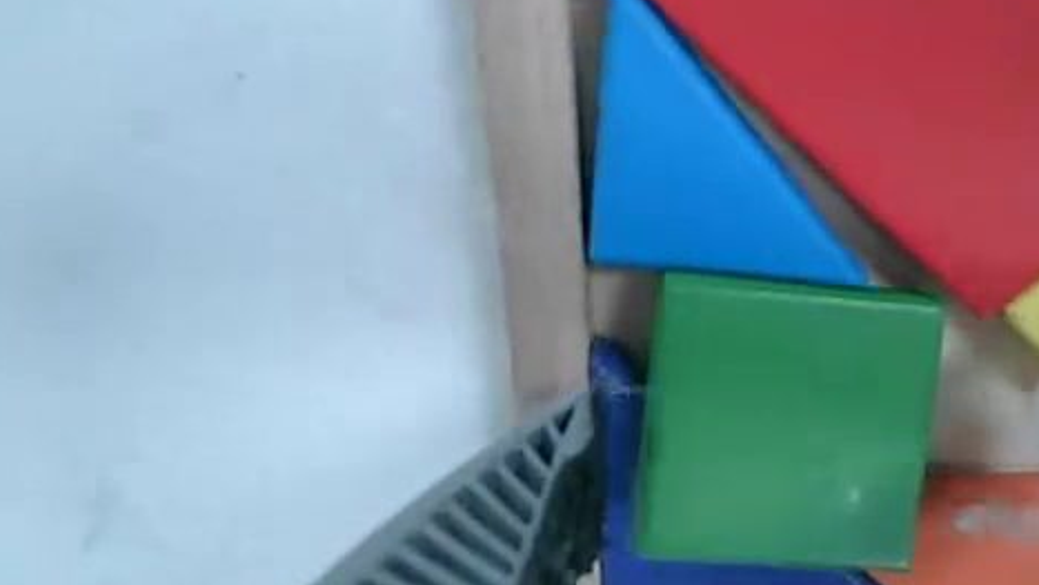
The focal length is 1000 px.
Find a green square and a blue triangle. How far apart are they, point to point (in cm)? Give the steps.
Green square: at (790, 392), depth: about 12.3 cm
Blue triangle: at (693, 194), depth: about 12.2 cm
Offset in the image plane: about 2.7 cm
Depth offset = 12.3 - 12.2 = 0.1 cm
Total distance = sqrt(offset in the image plane^2 + depth offset^2) = sqrt(2.7^2 + 0.1^2) = 2.7 cm
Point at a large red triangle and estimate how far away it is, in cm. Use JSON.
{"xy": [993, 70], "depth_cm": 11.5}
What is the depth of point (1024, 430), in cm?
14.2
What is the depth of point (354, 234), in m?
0.131
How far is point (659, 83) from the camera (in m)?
0.116
